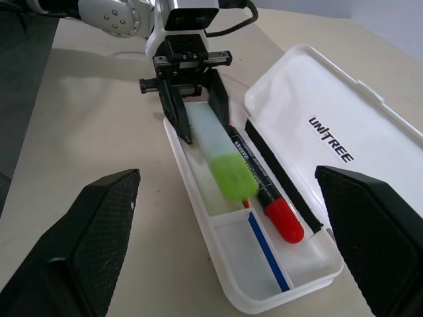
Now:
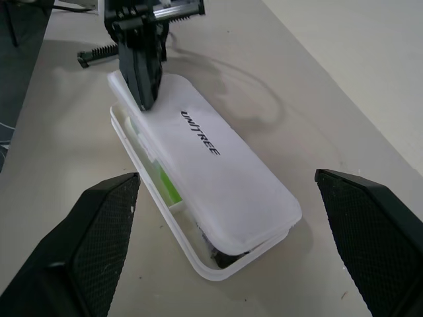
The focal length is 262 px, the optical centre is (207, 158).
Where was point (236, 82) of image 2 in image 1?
hidden
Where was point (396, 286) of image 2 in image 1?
on the gripper
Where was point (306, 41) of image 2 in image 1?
hidden
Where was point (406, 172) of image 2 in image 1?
out of view
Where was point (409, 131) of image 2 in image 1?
out of view
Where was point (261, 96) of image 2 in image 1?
hidden
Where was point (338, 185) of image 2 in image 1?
on the gripper
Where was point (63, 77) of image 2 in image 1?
[74, 86]
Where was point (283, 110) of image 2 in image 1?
hidden
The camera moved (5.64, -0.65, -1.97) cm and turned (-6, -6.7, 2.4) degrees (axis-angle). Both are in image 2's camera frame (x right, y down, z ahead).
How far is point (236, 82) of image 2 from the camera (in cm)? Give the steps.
Same point in image 1: hidden, so can't triangulate
Estimated depth ≈ 32.6 cm
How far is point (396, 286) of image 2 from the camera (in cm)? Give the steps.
Same point in image 1: it moves with the camera, so can't triangulate
Estimated depth ≈ 6.0 cm
